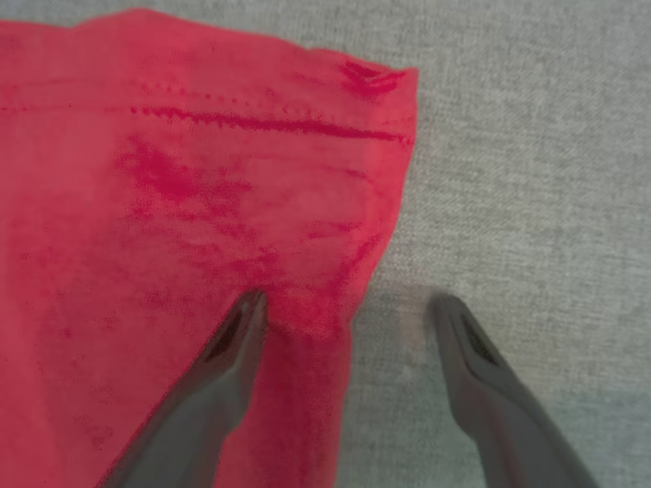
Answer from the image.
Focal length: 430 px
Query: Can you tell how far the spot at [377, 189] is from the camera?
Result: 10.7 cm
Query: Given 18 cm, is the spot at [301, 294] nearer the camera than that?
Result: yep
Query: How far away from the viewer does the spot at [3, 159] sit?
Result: 10.8 cm
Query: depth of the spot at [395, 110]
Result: 11.0 cm
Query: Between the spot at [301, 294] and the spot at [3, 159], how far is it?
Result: 8.3 cm
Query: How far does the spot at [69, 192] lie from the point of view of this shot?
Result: 10.6 cm
